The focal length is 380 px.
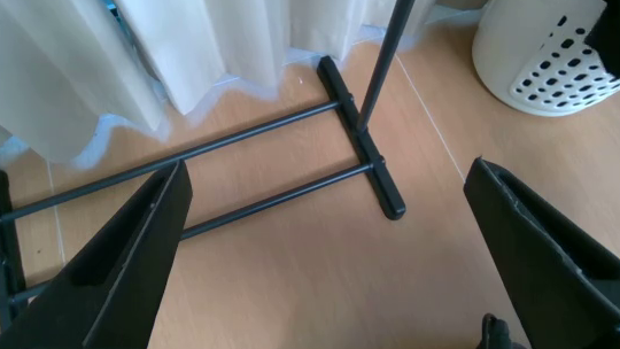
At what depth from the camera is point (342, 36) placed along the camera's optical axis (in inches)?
32.04

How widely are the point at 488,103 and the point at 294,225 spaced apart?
0.55 meters

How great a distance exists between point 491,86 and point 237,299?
73.8cm

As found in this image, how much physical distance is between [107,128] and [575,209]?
1041mm

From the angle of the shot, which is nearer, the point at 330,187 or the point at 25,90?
the point at 25,90

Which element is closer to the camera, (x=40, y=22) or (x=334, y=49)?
(x=40, y=22)

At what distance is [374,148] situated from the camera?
81.3cm

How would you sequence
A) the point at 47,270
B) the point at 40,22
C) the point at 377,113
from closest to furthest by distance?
the point at 40,22 → the point at 47,270 → the point at 377,113

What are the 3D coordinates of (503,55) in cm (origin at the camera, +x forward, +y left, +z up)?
(81.6, -41.1, 25.3)

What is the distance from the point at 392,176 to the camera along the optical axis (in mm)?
830

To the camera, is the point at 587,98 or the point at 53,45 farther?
the point at 587,98

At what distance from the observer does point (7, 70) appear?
0.58m

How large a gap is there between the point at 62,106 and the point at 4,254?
1.012ft

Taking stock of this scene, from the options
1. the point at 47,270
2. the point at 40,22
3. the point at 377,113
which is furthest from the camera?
the point at 377,113

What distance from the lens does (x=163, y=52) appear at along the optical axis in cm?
64.2

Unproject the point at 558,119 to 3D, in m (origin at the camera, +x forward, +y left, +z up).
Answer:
(0.898, -0.585, 0.128)

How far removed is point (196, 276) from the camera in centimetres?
73.3

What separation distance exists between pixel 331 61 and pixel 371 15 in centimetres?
14.3

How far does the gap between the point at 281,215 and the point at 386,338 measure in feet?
1.03

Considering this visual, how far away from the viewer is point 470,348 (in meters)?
0.70

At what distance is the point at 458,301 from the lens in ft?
2.42

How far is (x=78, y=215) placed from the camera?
766 millimetres

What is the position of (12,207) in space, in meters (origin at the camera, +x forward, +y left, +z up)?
(0.765, 0.618, -0.068)
